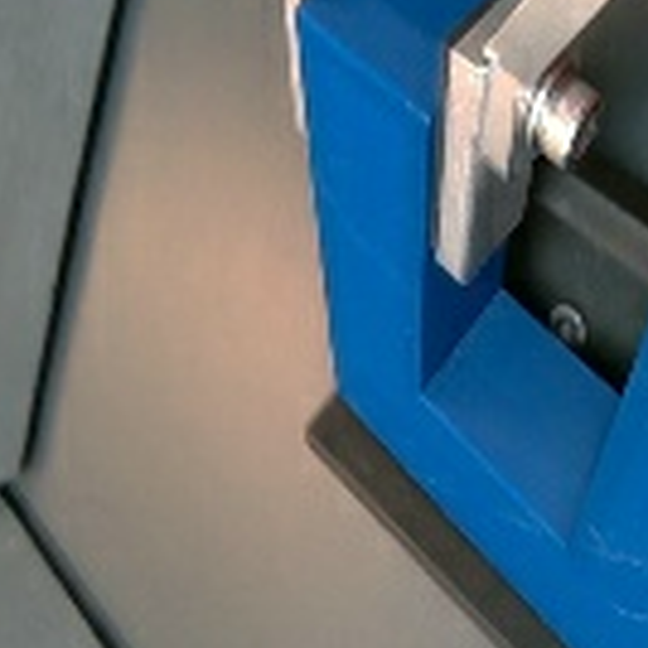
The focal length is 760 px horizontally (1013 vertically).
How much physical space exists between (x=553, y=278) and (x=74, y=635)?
24.5cm

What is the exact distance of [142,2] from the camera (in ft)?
0.95

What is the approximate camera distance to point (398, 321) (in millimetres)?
160

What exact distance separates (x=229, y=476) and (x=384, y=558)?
0.07 metres

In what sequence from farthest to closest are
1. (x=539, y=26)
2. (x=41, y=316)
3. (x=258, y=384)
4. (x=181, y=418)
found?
(x=41, y=316)
(x=181, y=418)
(x=258, y=384)
(x=539, y=26)

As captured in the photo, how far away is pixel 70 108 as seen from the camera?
0.978 ft

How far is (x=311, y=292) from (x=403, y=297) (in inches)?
4.03

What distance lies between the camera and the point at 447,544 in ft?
0.63

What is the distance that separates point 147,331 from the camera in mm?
305

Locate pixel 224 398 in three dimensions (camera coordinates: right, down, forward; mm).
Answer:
(-36, 21, 282)

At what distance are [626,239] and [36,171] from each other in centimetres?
23.9

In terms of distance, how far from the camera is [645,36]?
18.4cm

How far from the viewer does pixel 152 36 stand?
28.7cm

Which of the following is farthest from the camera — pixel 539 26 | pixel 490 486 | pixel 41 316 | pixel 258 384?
pixel 41 316

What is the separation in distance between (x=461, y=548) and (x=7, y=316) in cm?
22.2

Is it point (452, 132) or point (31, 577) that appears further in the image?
point (31, 577)

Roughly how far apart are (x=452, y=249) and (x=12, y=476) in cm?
28.3

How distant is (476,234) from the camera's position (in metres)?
0.13

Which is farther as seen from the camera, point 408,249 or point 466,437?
point 466,437

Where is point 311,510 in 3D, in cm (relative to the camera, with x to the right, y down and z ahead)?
(-0.4, 4.8, 26.2)

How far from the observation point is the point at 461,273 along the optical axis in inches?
5.30

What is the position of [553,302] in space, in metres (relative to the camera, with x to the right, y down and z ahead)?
(0.061, -0.004, 0.197)

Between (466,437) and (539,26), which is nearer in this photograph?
(539,26)
